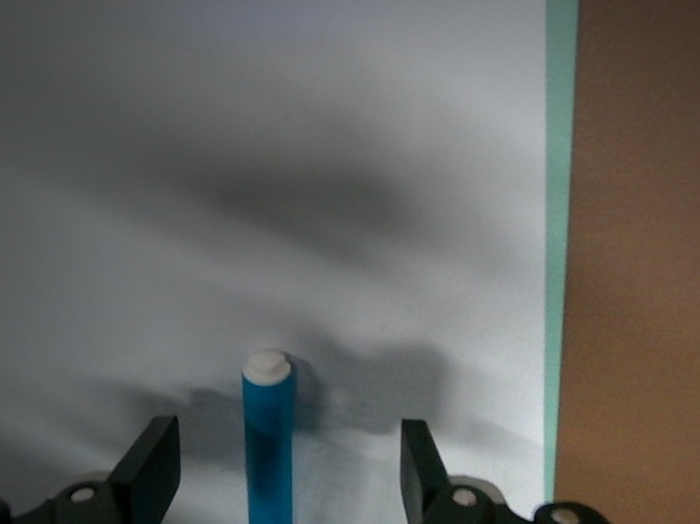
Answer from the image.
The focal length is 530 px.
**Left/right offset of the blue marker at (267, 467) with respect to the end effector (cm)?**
1 cm to the left

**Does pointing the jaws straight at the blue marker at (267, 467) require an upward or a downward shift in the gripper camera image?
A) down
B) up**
A

